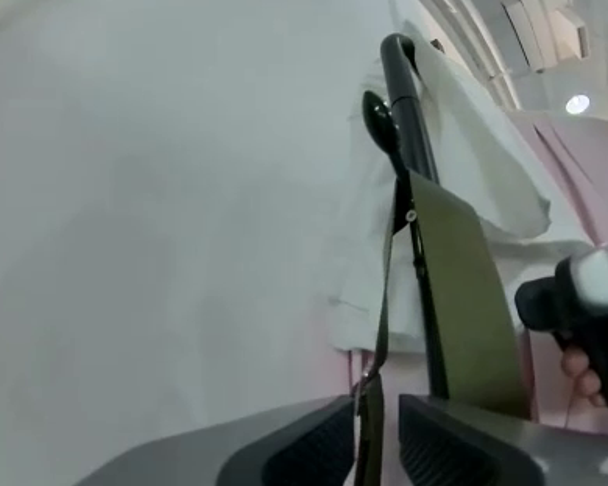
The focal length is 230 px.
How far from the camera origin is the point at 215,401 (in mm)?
231

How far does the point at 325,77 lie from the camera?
501 mm

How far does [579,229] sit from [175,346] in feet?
1.383

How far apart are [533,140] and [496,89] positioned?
4258mm

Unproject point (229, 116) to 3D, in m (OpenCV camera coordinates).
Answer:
(-0.115, -0.186, 0.349)

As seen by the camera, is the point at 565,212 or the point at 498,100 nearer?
the point at 565,212

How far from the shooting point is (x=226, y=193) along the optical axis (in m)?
0.317

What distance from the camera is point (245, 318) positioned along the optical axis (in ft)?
0.914

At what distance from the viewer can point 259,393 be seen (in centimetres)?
24.6

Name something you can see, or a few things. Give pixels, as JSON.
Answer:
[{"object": "thin bag strap", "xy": [384, 307]}]

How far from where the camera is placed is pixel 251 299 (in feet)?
0.949

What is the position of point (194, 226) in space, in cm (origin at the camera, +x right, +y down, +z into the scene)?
(-12.9, -2.1, 28.4)

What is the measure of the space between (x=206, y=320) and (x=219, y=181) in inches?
6.71

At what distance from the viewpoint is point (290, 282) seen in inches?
12.34

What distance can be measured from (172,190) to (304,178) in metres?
0.189

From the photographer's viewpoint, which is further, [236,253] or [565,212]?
[236,253]

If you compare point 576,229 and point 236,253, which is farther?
point 236,253

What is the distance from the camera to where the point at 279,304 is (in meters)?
0.298
